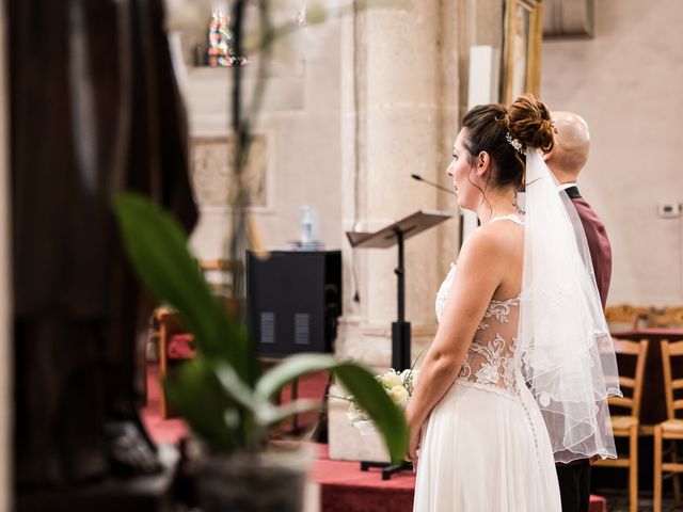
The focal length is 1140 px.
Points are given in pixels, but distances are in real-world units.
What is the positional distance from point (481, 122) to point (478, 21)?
11.6 ft

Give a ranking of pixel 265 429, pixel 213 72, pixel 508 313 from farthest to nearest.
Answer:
pixel 213 72 > pixel 508 313 > pixel 265 429

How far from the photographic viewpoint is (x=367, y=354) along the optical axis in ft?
21.9

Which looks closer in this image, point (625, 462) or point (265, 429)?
point (265, 429)

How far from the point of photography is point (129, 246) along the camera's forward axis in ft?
4.41

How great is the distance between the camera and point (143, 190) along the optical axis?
1.56 m

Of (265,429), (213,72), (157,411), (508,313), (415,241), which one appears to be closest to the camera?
(265,429)

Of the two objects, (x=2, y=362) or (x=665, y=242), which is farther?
(x=665, y=242)

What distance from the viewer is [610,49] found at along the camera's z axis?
33.9ft

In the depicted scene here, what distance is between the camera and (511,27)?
7.02 m

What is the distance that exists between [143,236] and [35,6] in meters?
0.36

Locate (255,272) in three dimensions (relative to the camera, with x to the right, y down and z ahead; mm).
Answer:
(-649, 125, 8586)

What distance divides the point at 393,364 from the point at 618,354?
2292 millimetres

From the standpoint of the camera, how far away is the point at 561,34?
1031 cm

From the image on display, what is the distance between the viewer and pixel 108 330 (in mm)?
1493

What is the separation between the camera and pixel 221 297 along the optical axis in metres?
1.46

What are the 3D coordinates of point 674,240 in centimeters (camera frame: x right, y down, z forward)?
(297, -14, 1013)

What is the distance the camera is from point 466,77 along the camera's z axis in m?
6.89

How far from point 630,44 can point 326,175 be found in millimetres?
3306

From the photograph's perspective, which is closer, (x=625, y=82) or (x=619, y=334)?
(x=619, y=334)

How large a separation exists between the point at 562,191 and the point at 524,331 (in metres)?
0.91

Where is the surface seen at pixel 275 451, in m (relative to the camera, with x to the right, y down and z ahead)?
(-0.08, 0.25, 1.46)

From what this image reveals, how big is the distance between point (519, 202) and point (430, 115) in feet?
6.64
